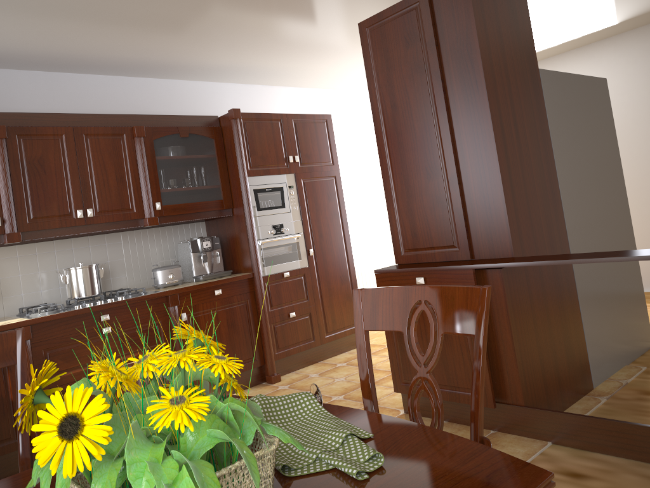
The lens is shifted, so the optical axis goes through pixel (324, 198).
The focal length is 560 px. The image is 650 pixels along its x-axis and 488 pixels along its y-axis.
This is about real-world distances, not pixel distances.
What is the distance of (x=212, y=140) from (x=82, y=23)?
127 cm

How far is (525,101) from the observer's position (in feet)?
9.59

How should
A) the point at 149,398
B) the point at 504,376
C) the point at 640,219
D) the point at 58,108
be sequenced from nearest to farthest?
the point at 149,398
the point at 504,376
the point at 58,108
the point at 640,219

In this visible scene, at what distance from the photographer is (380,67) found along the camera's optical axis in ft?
10.3

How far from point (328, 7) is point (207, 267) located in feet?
6.65

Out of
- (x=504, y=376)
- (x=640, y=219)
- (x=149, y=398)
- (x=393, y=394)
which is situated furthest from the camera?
(x=640, y=219)

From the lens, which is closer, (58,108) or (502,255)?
(502,255)

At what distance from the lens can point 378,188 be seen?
6.04 metres

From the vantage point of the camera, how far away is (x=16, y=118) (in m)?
3.38

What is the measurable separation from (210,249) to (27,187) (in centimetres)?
132

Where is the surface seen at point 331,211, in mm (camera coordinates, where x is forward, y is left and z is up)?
(4768, -51, -109)

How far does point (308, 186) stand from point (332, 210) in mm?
321

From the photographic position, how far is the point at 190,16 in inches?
133

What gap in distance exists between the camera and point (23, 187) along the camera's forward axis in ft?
11.0

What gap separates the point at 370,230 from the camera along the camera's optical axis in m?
5.88

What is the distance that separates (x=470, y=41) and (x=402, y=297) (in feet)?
6.32

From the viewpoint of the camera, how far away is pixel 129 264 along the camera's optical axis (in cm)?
416

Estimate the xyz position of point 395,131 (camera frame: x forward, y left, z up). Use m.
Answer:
(3.09, -0.39, 0.37)

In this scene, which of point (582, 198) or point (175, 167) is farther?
point (175, 167)

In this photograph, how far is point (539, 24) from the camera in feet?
15.2

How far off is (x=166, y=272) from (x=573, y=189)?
2707 millimetres

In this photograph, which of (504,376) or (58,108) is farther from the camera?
(58,108)

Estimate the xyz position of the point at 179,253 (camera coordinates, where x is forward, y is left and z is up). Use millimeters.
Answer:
(4233, 1094, -408)
